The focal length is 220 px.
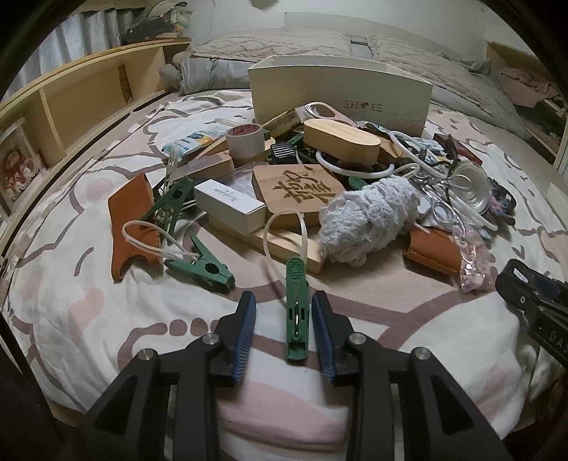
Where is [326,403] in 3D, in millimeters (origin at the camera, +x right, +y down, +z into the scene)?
(21, 74, 80)

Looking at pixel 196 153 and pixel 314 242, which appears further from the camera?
pixel 196 153

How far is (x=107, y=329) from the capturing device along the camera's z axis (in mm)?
96

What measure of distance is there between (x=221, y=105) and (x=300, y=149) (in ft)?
1.25

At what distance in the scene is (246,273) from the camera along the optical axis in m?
0.14

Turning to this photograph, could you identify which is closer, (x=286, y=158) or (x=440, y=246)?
(x=440, y=246)

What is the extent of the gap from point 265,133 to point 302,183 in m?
0.13

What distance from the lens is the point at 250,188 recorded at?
8.27 inches

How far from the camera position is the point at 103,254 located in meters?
0.14

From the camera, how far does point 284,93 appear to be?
282 millimetres

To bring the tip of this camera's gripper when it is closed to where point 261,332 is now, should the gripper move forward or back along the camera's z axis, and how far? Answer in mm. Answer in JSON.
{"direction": "back", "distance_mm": 19}

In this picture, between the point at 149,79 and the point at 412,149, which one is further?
the point at 149,79

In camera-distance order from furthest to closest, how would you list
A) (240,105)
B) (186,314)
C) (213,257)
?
(240,105) → (213,257) → (186,314)

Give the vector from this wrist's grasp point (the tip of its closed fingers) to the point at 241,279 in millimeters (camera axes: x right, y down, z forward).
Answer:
(-25, -11, 7)

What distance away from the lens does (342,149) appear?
18.5 cm

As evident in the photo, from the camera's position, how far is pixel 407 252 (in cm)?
13.2

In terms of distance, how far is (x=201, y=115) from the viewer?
0.42 meters

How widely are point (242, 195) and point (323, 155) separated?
100mm

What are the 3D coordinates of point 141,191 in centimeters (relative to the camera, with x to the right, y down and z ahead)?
(-12.2, -4.5, 15.7)

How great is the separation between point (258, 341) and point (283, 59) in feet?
1.96

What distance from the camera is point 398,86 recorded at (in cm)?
23.8

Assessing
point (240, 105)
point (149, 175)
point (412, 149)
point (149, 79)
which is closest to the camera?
point (412, 149)

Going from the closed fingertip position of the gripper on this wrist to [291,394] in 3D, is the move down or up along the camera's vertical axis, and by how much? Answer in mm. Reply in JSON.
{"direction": "down", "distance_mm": 36}

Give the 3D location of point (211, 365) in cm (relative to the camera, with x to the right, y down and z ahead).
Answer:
(-2.4, 4.2, 6.3)

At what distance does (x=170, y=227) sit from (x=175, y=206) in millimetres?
17

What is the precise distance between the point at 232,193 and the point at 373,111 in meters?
0.29

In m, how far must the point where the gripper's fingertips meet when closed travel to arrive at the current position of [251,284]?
0.02
